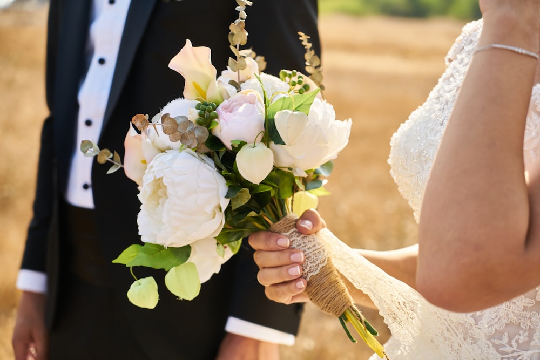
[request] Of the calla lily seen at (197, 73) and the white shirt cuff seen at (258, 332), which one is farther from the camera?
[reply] white shirt cuff
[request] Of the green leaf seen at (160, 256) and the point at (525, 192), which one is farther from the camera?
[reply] green leaf seen at (160, 256)
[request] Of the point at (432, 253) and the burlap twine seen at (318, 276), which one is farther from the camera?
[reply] burlap twine seen at (318, 276)
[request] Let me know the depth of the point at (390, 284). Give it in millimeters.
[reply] 1011
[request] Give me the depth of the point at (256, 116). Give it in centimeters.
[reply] 90.8
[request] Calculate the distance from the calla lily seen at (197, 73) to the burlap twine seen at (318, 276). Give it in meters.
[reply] 0.282
